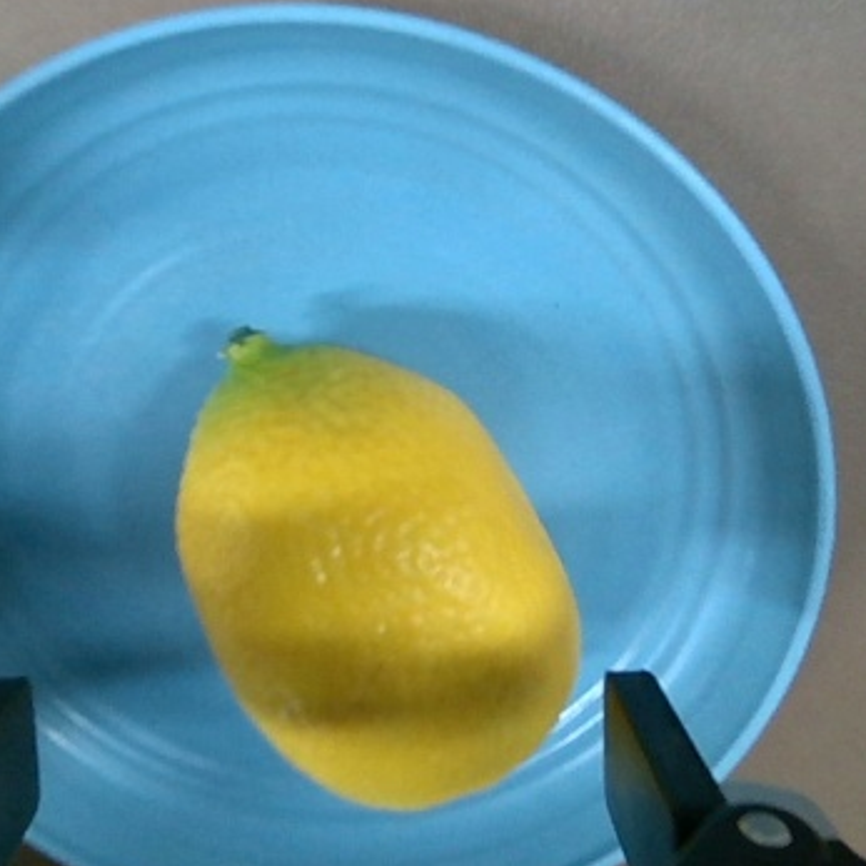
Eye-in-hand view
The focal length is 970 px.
Operator: Width across the lemon, please.
[1] 2 in
[2] 1 in
Robot: [1] 2 in
Operator: Quick question, how long is the lemon?
[1] 17 in
[2] 4 in
[3] 8 in
[4] 2 in
Robot: [2] 4 in
Operator: checking depth order, the lemon or the blue plate nearer the camera?
[1] the lemon
[2] the blue plate
Robot: [1] the lemon
